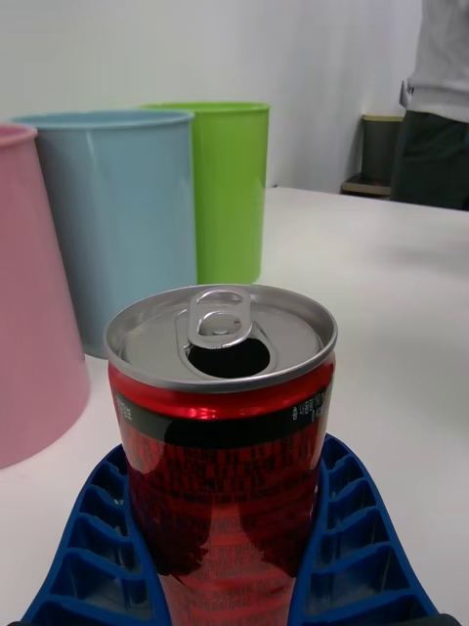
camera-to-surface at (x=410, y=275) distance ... 55.4 cm.
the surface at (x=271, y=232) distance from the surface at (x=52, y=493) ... 56.1 cm.
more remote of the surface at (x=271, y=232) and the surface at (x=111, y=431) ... The surface at (x=271, y=232).
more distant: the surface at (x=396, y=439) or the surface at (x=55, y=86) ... The surface at (x=55, y=86).
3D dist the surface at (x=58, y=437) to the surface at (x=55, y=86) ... 40.4 cm.
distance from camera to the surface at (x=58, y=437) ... 31.0 cm.
